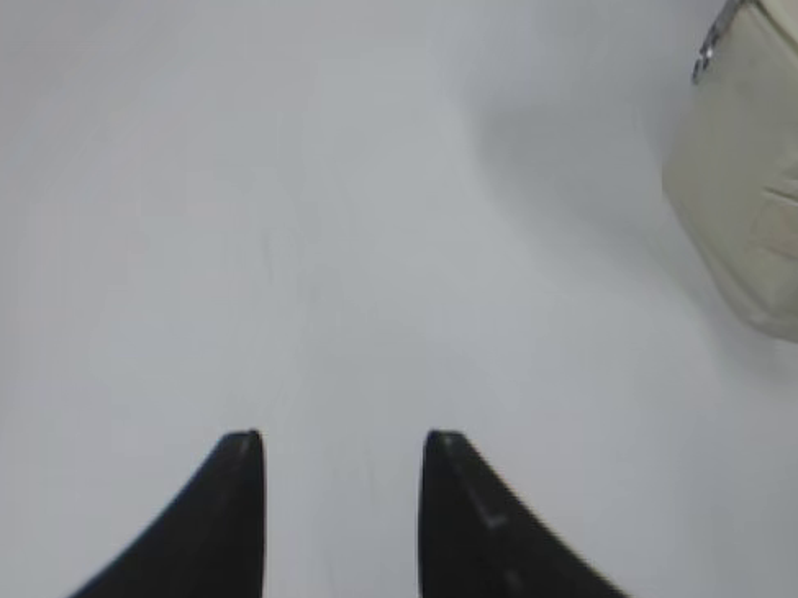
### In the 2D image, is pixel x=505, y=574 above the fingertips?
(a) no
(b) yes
(a) no

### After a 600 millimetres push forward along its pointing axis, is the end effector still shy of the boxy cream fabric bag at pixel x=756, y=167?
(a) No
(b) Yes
(a) No

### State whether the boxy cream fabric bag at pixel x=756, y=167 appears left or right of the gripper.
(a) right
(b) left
(a) right

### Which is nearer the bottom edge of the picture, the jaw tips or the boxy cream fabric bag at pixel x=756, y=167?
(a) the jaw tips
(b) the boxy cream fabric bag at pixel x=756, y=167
(a) the jaw tips

